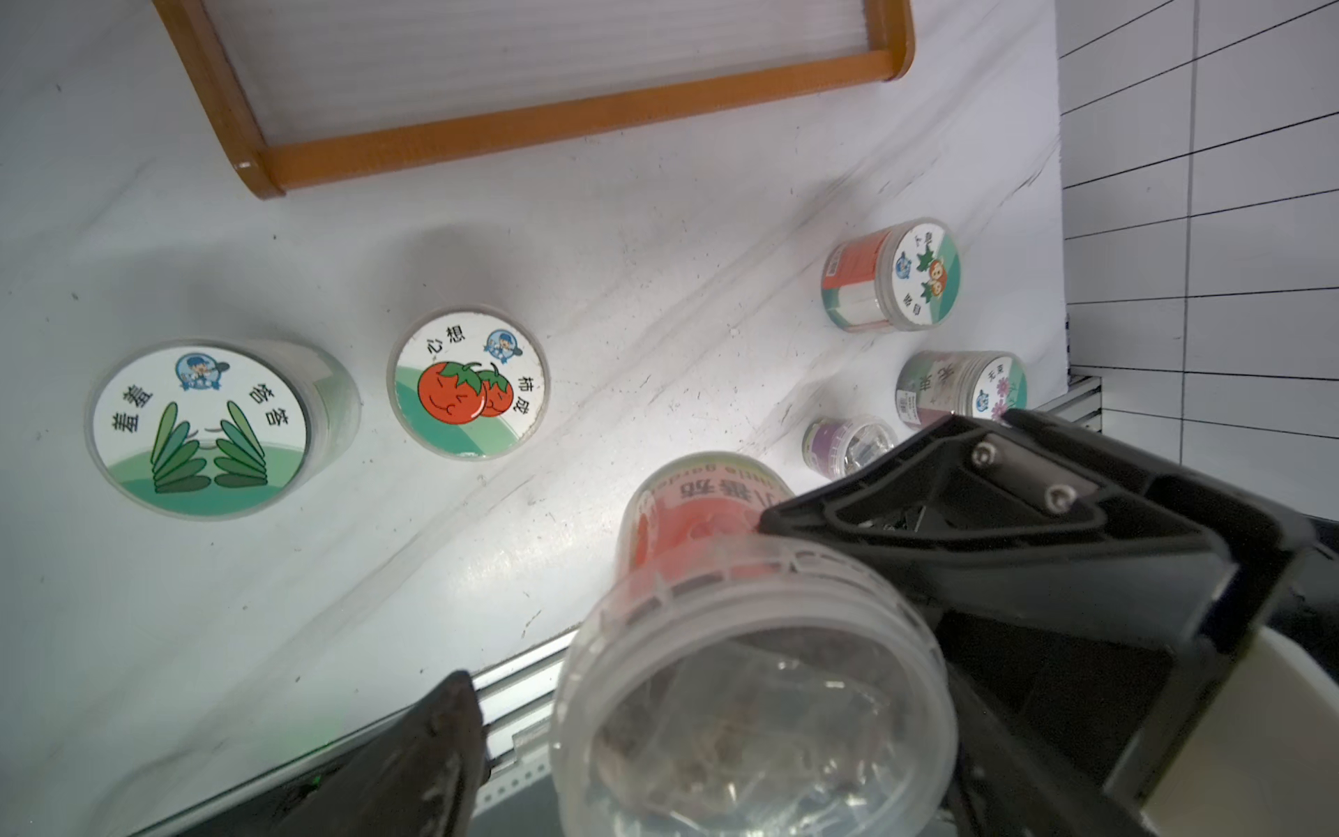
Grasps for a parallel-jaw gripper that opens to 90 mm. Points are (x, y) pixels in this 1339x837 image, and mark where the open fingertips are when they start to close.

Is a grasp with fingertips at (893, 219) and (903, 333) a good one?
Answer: Yes

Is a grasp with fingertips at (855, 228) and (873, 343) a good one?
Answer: No

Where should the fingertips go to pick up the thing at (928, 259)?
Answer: [[895, 218], [896, 335]]

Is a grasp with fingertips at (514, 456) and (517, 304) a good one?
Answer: Yes

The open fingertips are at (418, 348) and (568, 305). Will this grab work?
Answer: No

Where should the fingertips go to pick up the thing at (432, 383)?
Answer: [[391, 328], [553, 354]]

